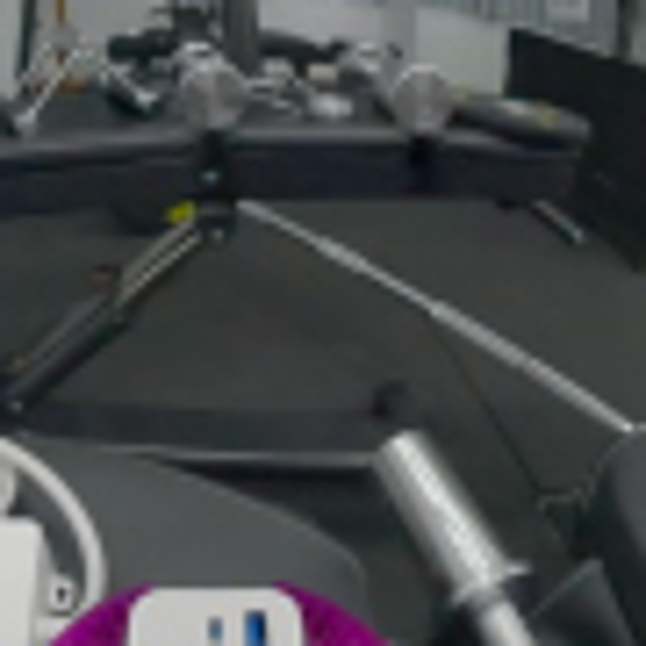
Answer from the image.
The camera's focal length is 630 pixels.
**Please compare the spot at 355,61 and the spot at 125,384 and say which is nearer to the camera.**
The spot at 355,61.

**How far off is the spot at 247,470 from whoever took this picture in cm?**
~100.5 cm.

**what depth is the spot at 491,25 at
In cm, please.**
~427.1 cm.

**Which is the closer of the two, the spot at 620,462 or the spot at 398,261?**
The spot at 620,462.

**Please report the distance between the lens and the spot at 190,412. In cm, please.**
~106.7 cm.

